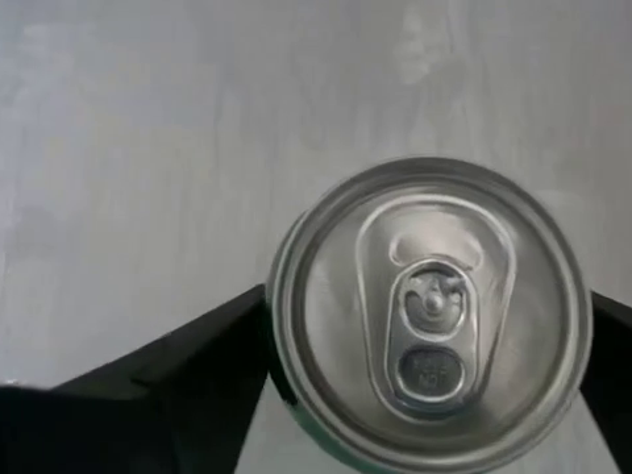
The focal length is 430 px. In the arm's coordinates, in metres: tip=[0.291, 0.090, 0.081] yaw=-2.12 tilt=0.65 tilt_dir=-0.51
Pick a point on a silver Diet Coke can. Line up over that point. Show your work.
Silver Diet Coke can: at (429, 295)
Spot straight below the gripper: (417, 308)
Offset right in the picture ≈ 0.001 m
Offset up in the picture ≈ 0.000 m
Picture right, in the arm's axes = (cos(yaw), sin(yaw)) = (cos(-2.12), sin(-2.12)) = (-0.522, -0.853)
Picture up, in the arm's axes = (-sin(yaw), cos(yaw)) = (0.853, -0.522)
Move = offset right × picture right + offset up × picture up = 0.001 × (-0.522, -0.853) + 0.000 × (0.853, -0.522) = (-0.001, -0.001) m
Target = tip + move = (0.291, 0.090) + (-0.001, -0.001) = (0.290, 0.089) m
Distance to move = √((-0.001)² + (-0.001)²) = 0.001 m
Lined up to begin with (within 0.02 m)? 0.001 < 0.02, so yes
